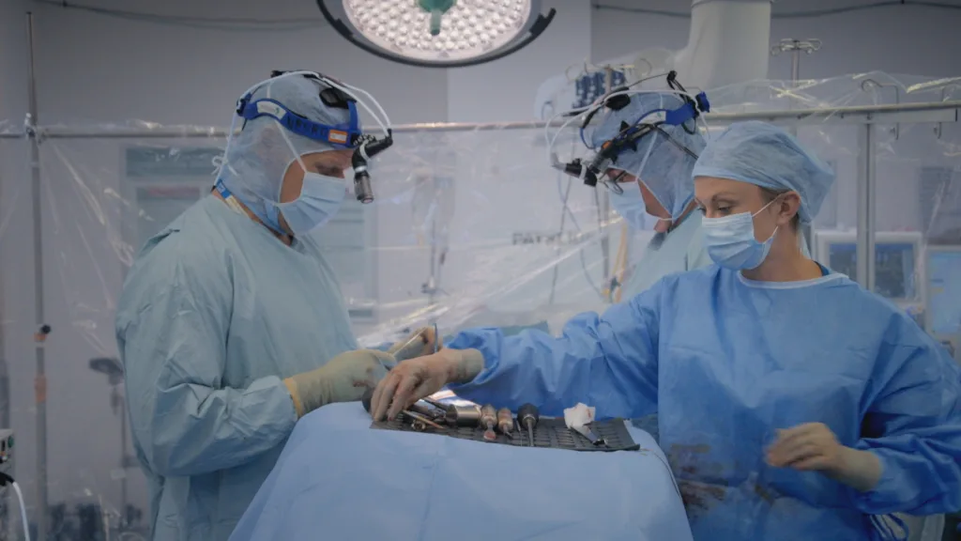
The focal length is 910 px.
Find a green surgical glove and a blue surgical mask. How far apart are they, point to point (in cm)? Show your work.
Green surgical glove: pixel (338, 379), depth ≈ 141.0 cm
Blue surgical mask: pixel (310, 199), depth ≈ 157.3 cm
Offset in the image plane ≈ 30.2 cm
Depth offset = 157.3 - 141.0 = 16.3 cm
Distance = sqrt(offset in the image plane^2 + depth offset^2) = sqrt(30.2^2 + 16.3^2) = 34.3 cm
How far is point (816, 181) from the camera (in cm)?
133.8
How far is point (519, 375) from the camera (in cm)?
135.3
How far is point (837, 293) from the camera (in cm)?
127.6
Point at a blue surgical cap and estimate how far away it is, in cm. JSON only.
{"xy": [272, 145], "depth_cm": 154.4}
